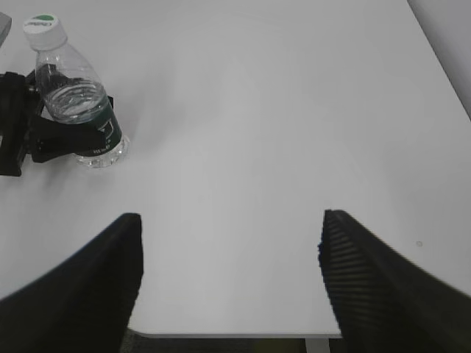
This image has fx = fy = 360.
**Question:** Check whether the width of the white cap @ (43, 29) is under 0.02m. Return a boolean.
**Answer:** false

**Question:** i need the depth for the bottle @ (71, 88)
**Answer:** 0.355m

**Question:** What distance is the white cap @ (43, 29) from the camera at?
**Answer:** 0.311m

